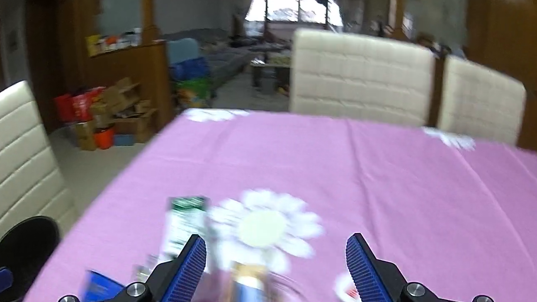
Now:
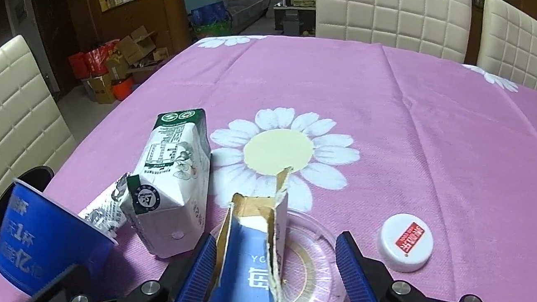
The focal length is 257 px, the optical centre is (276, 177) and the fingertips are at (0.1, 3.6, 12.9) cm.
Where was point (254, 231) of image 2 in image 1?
[249, 288]
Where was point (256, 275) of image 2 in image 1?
out of view
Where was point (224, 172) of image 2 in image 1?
[222, 243]
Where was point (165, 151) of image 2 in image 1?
[183, 231]
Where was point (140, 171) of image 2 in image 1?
[170, 247]
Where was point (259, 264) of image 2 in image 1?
out of view
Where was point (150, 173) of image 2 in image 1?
[174, 248]
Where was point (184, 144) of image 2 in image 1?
[198, 228]
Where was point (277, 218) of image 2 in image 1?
[265, 279]
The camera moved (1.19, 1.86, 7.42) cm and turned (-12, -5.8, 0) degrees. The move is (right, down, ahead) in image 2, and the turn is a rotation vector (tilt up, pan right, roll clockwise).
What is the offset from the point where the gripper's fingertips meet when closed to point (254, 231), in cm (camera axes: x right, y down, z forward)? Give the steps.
In image 1: (249, 288)
Lens distortion: too large to triangulate
Depth ≈ 13.2 cm
Right of the camera = (x - centre x) × depth / focal length = (254 - 276) × 13.2 / 257 = -1.1 cm
Down from the camera = (y - centre y) × depth / focal length = (231 - 177) × 13.2 / 257 = 2.8 cm
From the fingertips = (right, down, depth) - fingertips = (-1.1, 2.8, 13.2) - (0.1, 3.6, 12.9) = (-1.2, -0.8, 0.3) cm
If I closed now, would that point be between the fingertips? yes
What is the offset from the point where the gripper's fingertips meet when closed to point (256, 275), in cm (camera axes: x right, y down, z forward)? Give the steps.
In image 1: out of view, so can't triangulate
Depth ≈ 12.6 cm
Right of the camera ≈ -1.0 cm
Down from the camera ≈ 5.1 cm
From the fingertips = (right, down, depth) - fingertips = (-1.0, 5.1, 12.6) - (0.1, 3.6, 12.9) = (-1.1, 1.5, -0.3) cm
If I closed now, would that point be between the fingertips? maybe
